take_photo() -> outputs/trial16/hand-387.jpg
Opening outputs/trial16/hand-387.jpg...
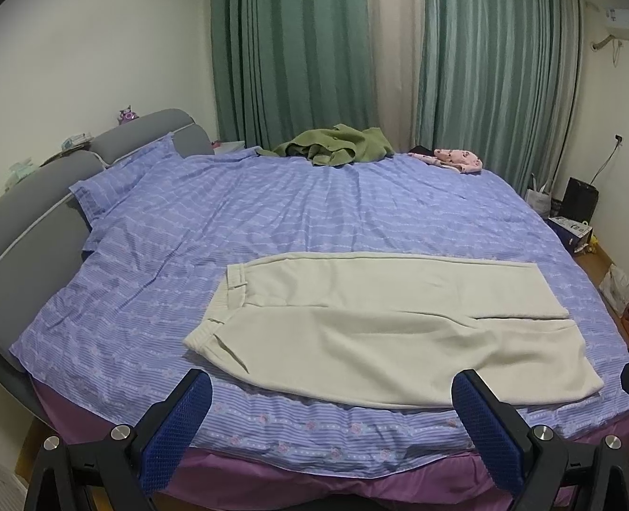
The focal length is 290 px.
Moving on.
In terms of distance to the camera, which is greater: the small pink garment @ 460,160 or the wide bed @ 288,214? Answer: The small pink garment
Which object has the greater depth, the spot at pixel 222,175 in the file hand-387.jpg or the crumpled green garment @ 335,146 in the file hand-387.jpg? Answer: The crumpled green garment @ 335,146 in the file hand-387.jpg
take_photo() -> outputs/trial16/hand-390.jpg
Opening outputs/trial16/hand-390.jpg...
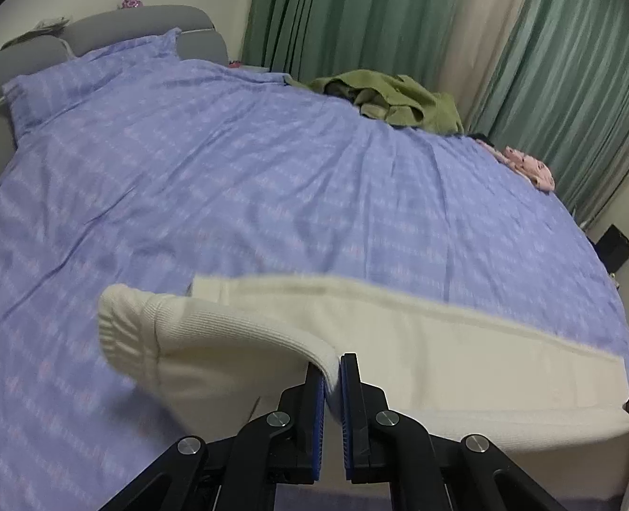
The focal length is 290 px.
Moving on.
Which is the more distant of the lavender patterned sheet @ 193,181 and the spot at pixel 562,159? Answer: The spot at pixel 562,159
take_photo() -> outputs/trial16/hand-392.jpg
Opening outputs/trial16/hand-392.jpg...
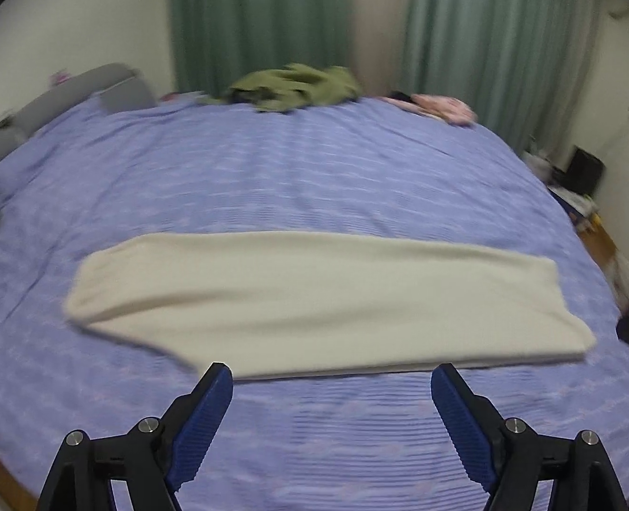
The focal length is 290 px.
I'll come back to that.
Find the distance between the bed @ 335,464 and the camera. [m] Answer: 0.26 m
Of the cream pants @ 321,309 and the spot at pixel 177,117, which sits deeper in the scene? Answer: The spot at pixel 177,117
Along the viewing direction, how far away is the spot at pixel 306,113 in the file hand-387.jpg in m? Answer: 2.37 m
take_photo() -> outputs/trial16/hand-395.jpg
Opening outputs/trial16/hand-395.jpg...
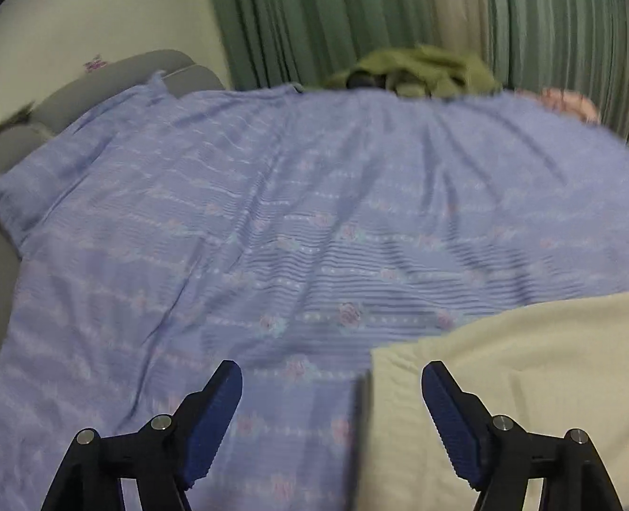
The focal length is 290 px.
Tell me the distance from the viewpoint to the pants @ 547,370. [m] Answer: 0.17 m
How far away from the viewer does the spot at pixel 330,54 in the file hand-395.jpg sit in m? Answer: 1.63 m
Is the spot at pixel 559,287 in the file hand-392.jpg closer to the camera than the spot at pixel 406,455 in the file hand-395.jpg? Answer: Nope
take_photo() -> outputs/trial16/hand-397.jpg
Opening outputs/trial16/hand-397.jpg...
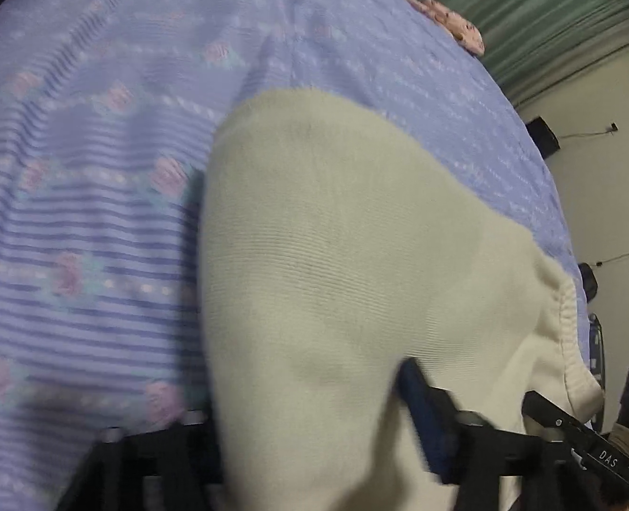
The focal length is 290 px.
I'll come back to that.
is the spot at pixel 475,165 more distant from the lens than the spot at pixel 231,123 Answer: Yep
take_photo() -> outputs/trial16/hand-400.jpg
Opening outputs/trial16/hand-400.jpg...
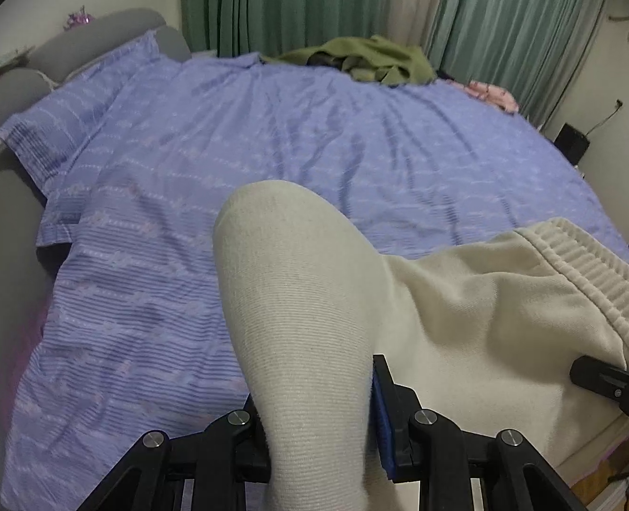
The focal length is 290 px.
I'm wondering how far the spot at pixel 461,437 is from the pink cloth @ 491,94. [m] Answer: 1.77 m
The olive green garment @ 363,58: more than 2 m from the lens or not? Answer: Nope
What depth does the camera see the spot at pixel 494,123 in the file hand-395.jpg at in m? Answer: 0.56 m
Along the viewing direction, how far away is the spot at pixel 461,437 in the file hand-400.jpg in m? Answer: 0.06 m
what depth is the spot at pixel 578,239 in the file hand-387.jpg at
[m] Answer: 1.66 m
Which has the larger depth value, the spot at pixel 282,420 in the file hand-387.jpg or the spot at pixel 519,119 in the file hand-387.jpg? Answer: The spot at pixel 519,119 in the file hand-387.jpg
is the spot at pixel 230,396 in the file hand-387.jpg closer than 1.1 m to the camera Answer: Yep
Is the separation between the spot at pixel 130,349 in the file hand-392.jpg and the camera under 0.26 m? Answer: Nope
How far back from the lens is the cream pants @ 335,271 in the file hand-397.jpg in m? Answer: 0.09 m
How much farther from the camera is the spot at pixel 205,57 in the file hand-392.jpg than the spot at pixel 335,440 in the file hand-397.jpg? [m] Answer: 1.72 m
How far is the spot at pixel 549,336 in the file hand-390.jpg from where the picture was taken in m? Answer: 0.37 m
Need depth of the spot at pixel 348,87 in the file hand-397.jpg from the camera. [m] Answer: 0.20 m
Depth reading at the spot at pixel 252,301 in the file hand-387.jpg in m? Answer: 0.67 m
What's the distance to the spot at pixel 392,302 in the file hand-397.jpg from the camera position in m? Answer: 0.10 m
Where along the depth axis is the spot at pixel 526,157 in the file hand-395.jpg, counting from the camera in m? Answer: 0.41 m
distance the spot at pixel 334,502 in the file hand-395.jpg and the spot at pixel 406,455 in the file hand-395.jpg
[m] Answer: 0.07 m
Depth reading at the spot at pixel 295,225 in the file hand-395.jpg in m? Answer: 0.36 m
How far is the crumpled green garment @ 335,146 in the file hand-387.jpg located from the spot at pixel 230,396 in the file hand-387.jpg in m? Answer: 1.37 m
